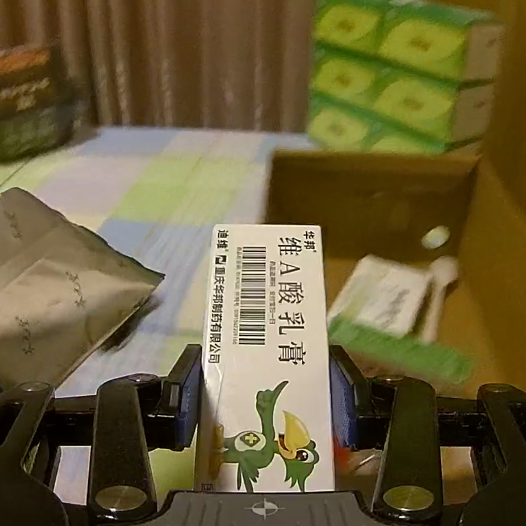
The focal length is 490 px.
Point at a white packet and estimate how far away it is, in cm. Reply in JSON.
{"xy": [391, 291], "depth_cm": 44.8}
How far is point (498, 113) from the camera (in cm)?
74.1
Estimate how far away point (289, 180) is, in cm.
47.7
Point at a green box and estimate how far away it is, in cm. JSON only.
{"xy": [404, 350], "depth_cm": 34.7}
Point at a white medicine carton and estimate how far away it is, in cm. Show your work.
Pixel: (272, 324)
Edge pixels: (202, 359), (328, 357)
Apparent size = √((328 − 202)² + (359 − 357)²) = 126 px
Actual size ≈ 3.5 cm
Depth = focal length × actual size ÷ apparent size = 490 × 3.5 ÷ 126 = 13.6 cm
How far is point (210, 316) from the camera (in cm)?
14.2
